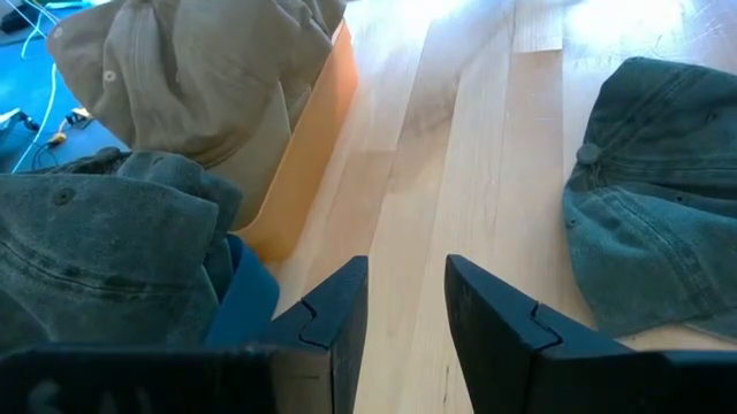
Query: With the camera turning rightward, would whatever is at the centre of the current view leave the shot later or earlier than the dark green hat @ x=651, y=240?
Result: Earlier.
Query: Going by the picture, should the dark green hat @ x=651, y=240 be shifted right or left to make it less off-centre?
Result: Left.
